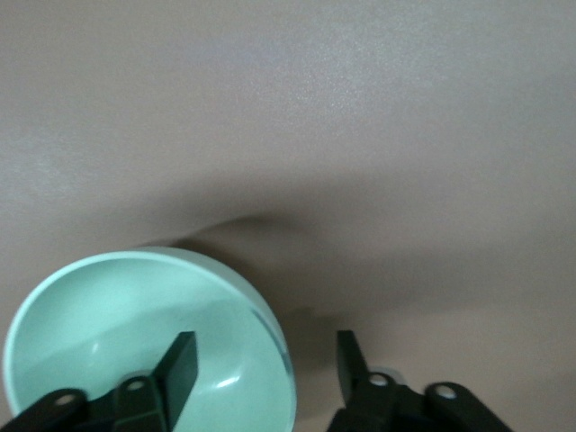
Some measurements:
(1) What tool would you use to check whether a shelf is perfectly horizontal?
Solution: A spirit level
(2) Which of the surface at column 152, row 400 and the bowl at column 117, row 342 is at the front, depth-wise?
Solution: The surface at column 152, row 400
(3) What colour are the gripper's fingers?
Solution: Black
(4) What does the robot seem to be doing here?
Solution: Probably gripping or releasing a bowl
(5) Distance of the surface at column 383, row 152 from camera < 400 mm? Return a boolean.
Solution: True
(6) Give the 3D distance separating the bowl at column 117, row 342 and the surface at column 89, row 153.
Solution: 110 mm
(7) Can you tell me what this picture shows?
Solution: A close view of a shiny, pale teal bowl on a plain greyish surface, with two black gripper fingers at the bottom edge.
